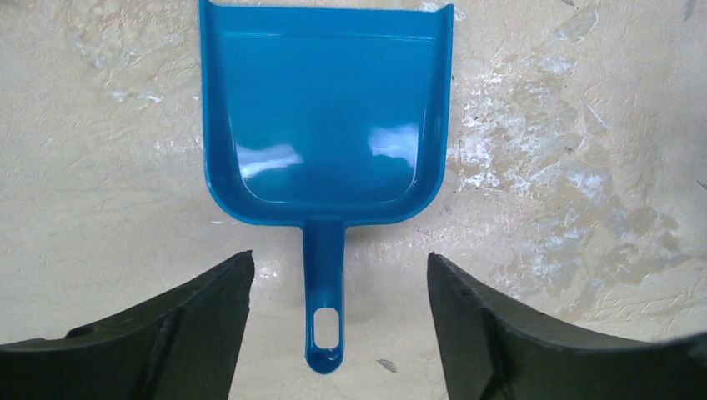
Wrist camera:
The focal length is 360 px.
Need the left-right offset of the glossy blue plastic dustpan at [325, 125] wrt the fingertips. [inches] Left by 0.4 inches.
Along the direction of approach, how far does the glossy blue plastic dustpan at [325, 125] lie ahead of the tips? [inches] 3.2 inches.
